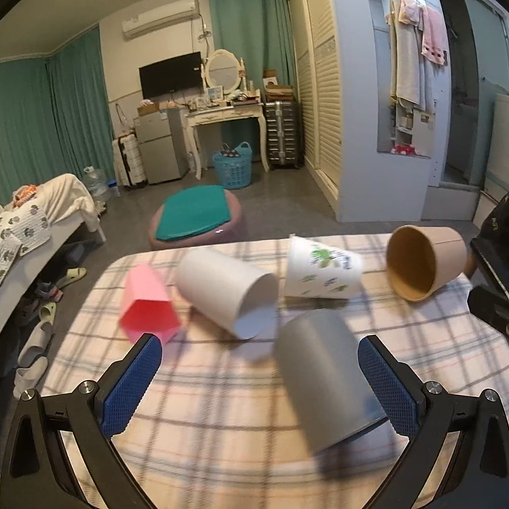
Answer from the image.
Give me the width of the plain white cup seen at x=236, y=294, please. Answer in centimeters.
about 6.5 cm
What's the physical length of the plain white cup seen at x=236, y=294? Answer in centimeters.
about 11.8 cm
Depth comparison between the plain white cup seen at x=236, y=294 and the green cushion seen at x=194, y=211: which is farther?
the green cushion
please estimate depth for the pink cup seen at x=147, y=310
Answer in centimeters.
about 22.1 cm
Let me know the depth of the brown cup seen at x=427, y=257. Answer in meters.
about 0.285 m
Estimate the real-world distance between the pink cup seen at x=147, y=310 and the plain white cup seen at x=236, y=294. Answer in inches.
about 3.7 in
